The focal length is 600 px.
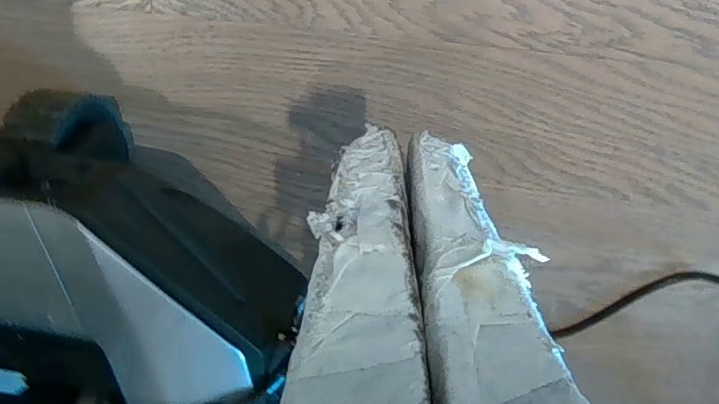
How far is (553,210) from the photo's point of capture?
1.881 ft

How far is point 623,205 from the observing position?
56.3 cm

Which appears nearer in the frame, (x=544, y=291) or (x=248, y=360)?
(x=248, y=360)

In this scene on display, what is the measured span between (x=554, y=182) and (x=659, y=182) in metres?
0.09

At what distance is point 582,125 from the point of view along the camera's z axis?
1.762 ft

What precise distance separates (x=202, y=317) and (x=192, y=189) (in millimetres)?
257

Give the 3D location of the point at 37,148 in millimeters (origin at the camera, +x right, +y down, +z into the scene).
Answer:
(-237, -39, 435)

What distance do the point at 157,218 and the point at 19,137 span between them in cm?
16.2

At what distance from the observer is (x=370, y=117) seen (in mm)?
559

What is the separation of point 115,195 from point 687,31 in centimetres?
46.4

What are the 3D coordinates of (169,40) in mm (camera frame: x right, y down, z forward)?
(-177, -151, 552)

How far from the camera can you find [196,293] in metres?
0.39

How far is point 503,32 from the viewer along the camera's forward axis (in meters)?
0.51

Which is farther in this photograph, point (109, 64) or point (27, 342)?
point (109, 64)

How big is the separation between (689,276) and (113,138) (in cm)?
56.3

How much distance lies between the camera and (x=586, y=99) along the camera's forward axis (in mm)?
527

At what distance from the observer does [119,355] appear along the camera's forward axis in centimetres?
39.1

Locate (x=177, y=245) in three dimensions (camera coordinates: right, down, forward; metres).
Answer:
(-0.122, 0.029, 0.399)

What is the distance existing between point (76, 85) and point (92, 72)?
0.076 feet

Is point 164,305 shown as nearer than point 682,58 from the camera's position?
Yes

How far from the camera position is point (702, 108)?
1.697 ft
